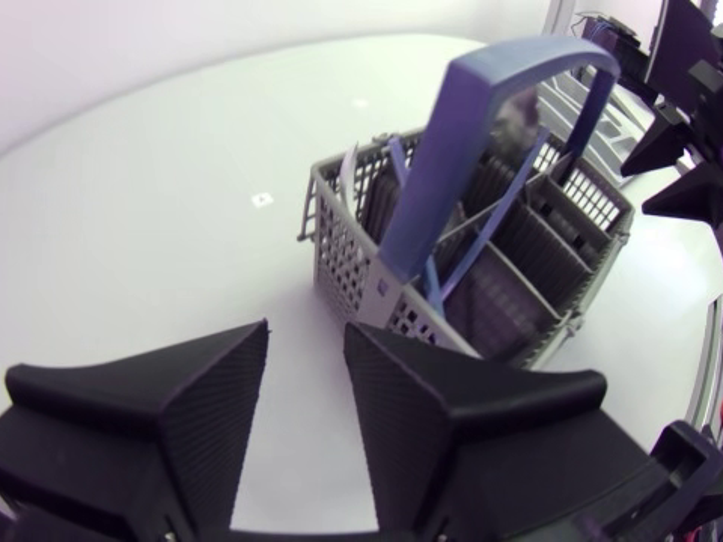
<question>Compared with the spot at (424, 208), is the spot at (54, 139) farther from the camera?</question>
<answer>Yes.</answer>
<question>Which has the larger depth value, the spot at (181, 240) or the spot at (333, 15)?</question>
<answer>The spot at (333, 15).</answer>
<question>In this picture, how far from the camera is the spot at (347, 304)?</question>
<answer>22.5 centimeters.</answer>
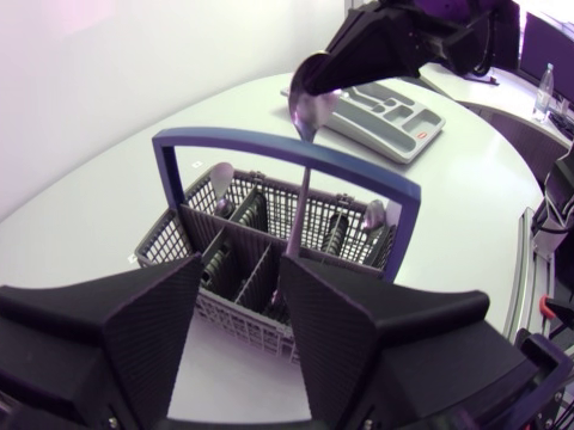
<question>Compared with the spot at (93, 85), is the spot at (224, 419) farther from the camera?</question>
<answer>No.</answer>
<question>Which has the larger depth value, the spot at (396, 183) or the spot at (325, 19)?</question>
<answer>The spot at (325, 19).</answer>
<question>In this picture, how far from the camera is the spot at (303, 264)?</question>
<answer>8.9 centimeters.</answer>
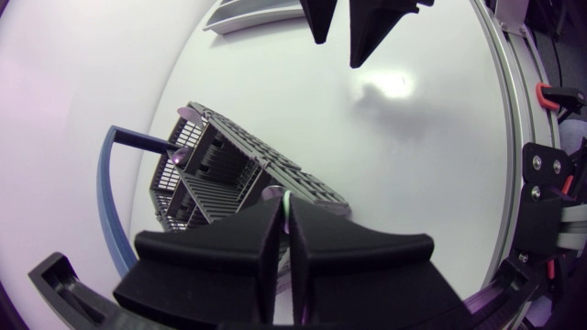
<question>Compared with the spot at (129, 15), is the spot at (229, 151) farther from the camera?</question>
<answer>No.</answer>
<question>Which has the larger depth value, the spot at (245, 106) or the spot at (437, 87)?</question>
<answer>The spot at (245, 106).</answer>
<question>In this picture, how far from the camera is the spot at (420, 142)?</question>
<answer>19.9 centimeters.</answer>
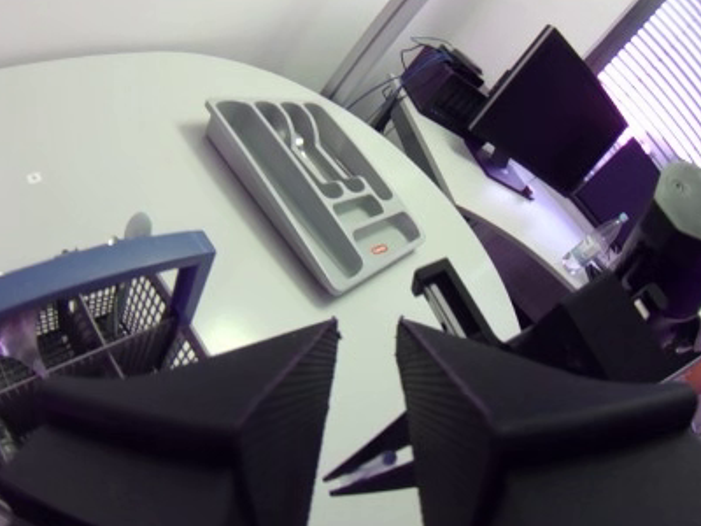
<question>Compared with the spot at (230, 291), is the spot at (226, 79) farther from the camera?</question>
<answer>Yes.</answer>
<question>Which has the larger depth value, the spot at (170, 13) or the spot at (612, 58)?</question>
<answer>The spot at (612, 58).</answer>
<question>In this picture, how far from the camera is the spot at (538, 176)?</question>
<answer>140.0 centimeters.</answer>
